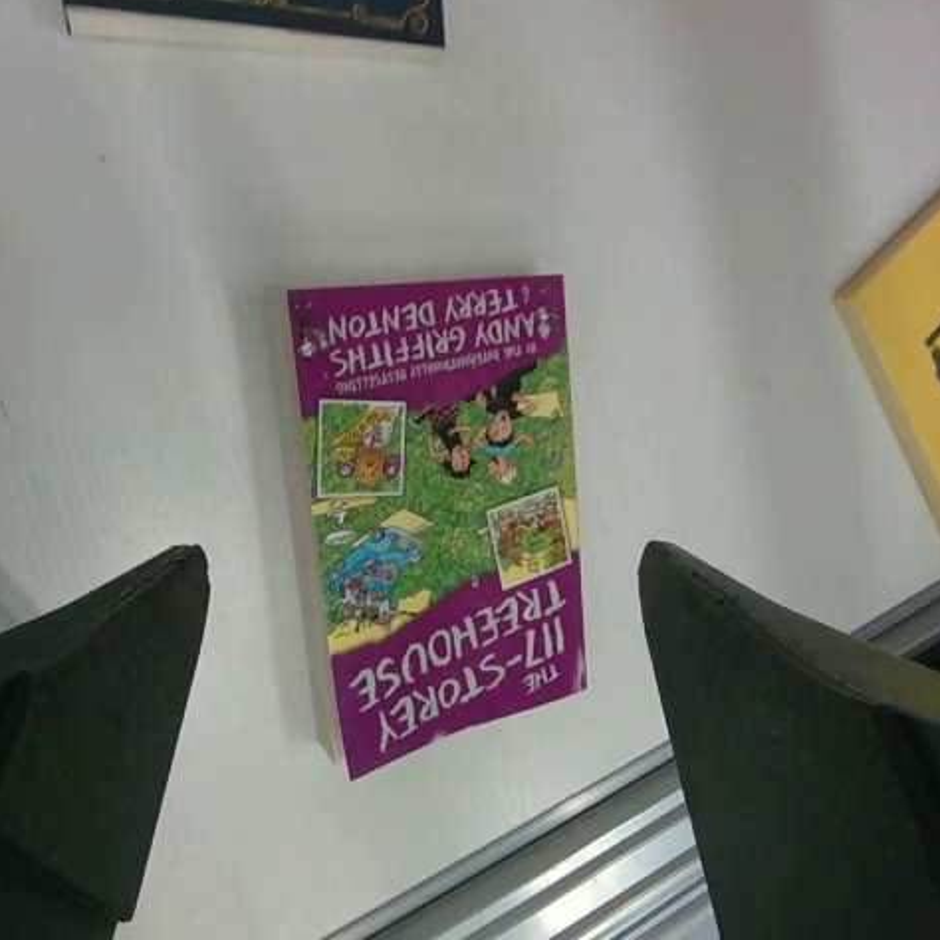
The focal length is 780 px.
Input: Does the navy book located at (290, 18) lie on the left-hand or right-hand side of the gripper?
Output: left
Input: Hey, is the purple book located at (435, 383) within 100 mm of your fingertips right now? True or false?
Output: False.
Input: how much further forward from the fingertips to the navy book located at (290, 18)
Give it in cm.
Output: 23.3
